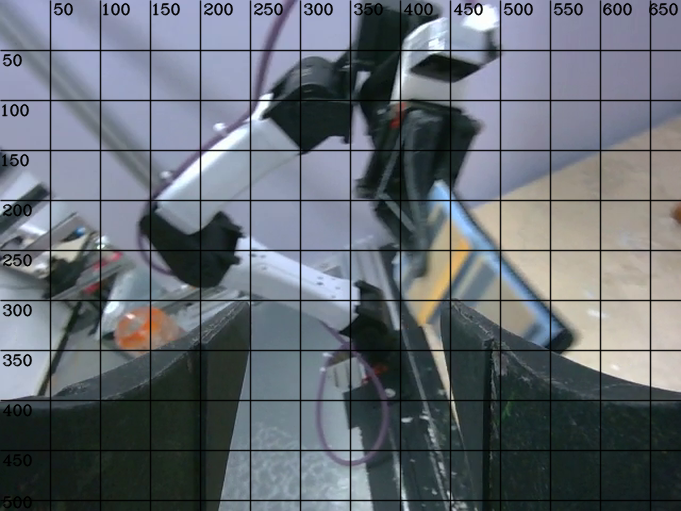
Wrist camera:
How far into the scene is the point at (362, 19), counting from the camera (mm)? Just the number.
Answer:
336
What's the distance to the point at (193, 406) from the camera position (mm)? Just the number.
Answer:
94
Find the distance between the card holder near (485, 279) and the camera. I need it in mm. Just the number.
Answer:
268
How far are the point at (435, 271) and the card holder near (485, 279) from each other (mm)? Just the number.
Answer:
47
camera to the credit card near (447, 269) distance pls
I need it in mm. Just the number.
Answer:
298
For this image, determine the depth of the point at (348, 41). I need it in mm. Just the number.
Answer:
656
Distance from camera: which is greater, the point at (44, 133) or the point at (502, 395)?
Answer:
point at (44, 133)
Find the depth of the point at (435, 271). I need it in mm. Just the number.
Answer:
309
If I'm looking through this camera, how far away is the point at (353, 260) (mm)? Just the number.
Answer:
910
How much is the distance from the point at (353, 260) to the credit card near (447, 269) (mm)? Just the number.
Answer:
615
